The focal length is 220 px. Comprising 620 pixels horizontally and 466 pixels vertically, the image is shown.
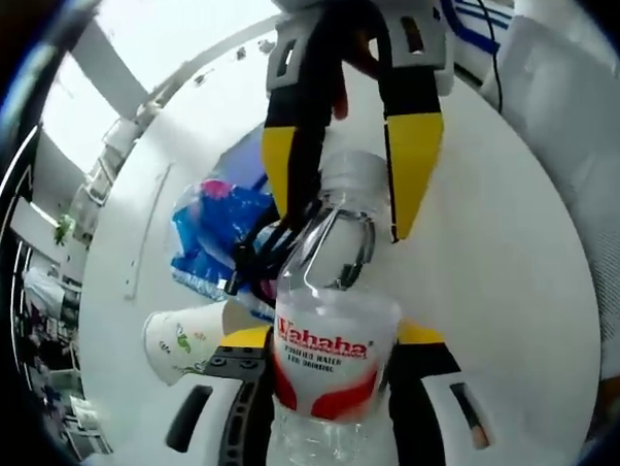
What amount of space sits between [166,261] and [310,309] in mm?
268

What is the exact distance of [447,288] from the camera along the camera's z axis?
5.09 inches

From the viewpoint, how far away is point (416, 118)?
0.062m

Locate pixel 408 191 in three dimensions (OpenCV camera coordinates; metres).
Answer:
(0.035, -0.015, 0.071)

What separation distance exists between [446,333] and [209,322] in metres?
0.158

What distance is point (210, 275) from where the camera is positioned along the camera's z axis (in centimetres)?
17.6

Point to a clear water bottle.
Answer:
[326, 369]

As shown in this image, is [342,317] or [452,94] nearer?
[342,317]

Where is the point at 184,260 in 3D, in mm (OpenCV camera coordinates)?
(-120, 26, 184)

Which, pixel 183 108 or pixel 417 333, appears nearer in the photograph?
pixel 417 333

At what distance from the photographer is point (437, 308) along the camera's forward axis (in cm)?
12.6

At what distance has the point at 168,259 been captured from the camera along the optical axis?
9.85 inches

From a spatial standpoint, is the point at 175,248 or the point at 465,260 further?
the point at 175,248

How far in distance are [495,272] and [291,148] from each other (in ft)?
0.535

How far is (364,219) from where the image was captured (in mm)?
84

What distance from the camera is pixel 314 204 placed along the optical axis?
0.095 metres

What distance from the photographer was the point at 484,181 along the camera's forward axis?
0.488ft

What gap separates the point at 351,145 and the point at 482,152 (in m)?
0.144
